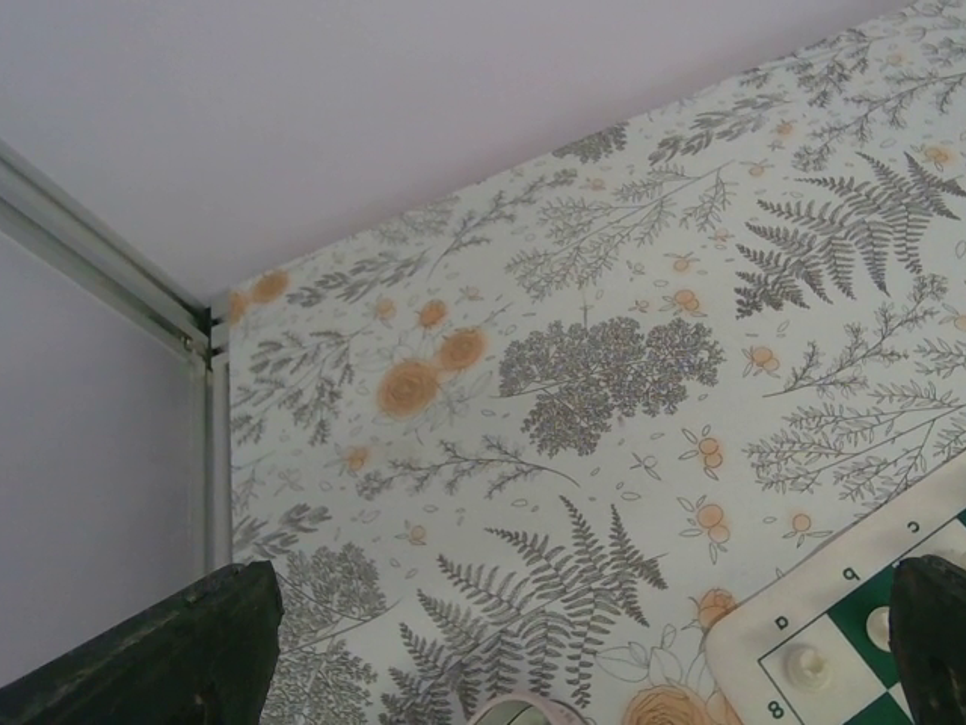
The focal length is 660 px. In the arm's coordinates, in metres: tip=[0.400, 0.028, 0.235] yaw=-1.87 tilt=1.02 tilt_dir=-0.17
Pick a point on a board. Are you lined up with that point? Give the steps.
Board: at (941, 520)
Spot straight below the gripper: (698, 714)
Gap right in the image: about 0.118 m
Gap up in the image: about 0.076 m
Image right, in the arm's axes = (cos(yaw), sin(yaw)) = (cos(-1.87), sin(-1.87)) = (-0.295, -0.956)
Image up, in the arm's axes = (-sin(yaw), cos(yaw)) = (0.956, -0.295)
Move = gap right * image right + gap up * image up = 0.118 * (-0.295, -0.956) + 0.076 * (0.956, -0.295) = (0.038, -0.135) m
New position = tip + move = (0.400, 0.028) + (0.038, -0.135) = (0.438, -0.107) m
Length of the move = sqrt(0.038^2 + (-0.135)^2) = 0.140 m
Lined up (within 0.02 m)? 0.140 >= 0.02, so no
